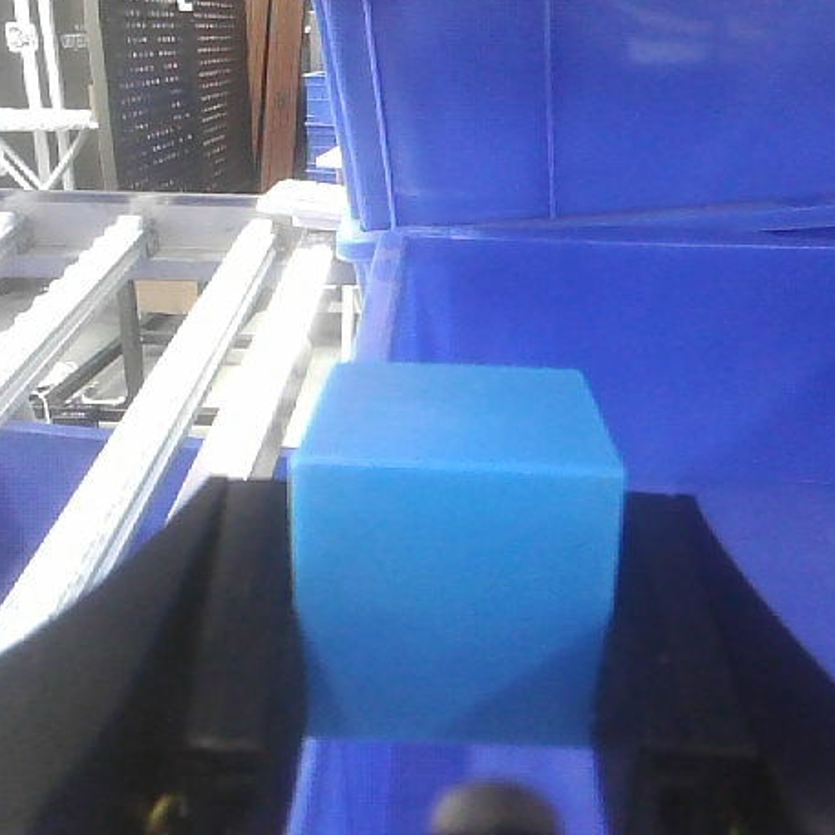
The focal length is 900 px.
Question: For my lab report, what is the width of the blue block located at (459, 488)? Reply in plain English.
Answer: Side to side, the width of the blue block located at (459, 488) is about 3.5 centimeters.

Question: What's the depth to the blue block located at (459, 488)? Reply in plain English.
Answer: The blue block located at (459, 488) appears at a camera distance of 9.4 centimeters.

